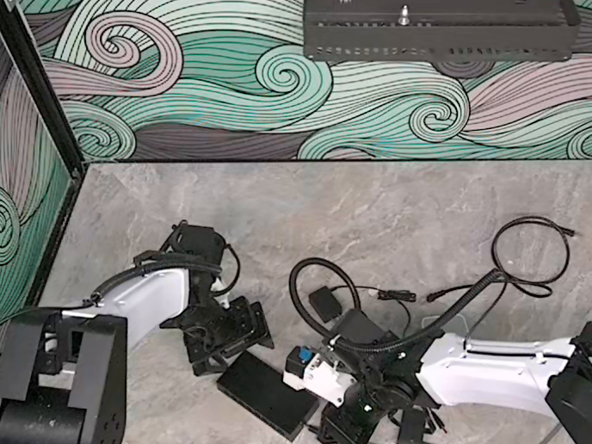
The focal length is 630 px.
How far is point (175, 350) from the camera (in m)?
0.987
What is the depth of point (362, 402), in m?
0.781
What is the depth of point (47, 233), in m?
1.189
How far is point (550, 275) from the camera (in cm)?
107.5
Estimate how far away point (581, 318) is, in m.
1.021
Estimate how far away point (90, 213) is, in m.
1.167
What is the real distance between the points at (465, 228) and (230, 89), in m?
0.511
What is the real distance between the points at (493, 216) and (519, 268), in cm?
12.5
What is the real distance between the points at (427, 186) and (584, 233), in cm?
30.3
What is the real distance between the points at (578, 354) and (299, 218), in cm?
69.1
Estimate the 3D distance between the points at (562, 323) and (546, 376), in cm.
51.4
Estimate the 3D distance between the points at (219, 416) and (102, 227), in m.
0.444
